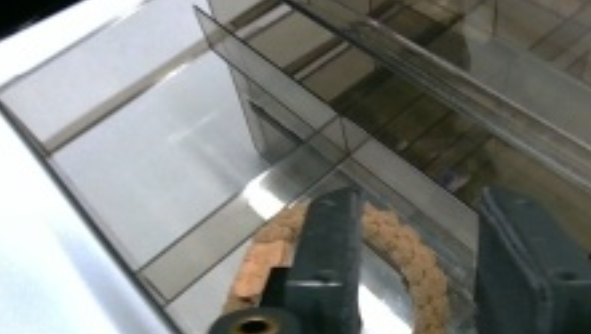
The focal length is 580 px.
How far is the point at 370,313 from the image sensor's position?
0.699 feet

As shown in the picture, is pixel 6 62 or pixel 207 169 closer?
pixel 207 169

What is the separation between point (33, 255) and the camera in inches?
10.22

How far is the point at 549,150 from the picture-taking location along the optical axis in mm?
116

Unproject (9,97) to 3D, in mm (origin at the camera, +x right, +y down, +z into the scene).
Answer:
(-80, -19, 178)

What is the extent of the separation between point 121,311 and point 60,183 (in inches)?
3.99

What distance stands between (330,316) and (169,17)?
0.153m

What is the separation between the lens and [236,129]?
29.0 centimetres

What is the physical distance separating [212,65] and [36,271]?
11.7 centimetres

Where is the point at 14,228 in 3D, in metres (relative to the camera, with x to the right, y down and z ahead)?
(-0.121, 0.027, 0.271)

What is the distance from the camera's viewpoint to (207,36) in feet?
0.686

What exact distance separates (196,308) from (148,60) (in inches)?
3.73

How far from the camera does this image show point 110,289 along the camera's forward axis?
0.242 meters

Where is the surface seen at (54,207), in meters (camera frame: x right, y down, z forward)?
(-0.106, 0.018, 0.275)

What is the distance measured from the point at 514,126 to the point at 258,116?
139mm

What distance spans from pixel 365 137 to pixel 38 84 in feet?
0.321

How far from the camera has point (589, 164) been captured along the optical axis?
11.2 centimetres

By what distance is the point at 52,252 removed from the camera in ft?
0.849

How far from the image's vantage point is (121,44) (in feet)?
0.638
